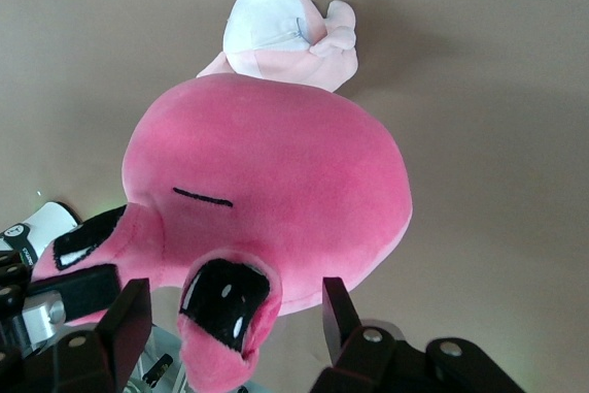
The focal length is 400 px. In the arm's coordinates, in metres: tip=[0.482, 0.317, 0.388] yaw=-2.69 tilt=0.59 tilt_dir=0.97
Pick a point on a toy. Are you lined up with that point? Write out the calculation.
Toy: pixel (270, 176)
Where the gripper would land: (286, 233)
Gap right in the image ≈ -0.020 m
Gap up in the image ≈ 0.019 m
Image right, in the arm's axes = (cos(yaw), sin(yaw)) = (cos(-2.69), sin(-2.69)) = (-0.900, -0.436)
Image up, in the arm's axes = (-sin(yaw), cos(yaw)) = (0.436, -0.900)
Move = gap right × image right + gap up × image up = -0.020 × (-0.900, -0.436) + 0.019 × (0.436, -0.900) = (0.026, -0.008) m
Target = tip + move = (0.482, 0.317) + (0.026, -0.008) = (0.508, 0.309) m
Distance to move = √(0.026² + (-0.008)²) = 0.027 m
Lined up (within 0.02 m)? 0.027 ≥ 0.02, so no
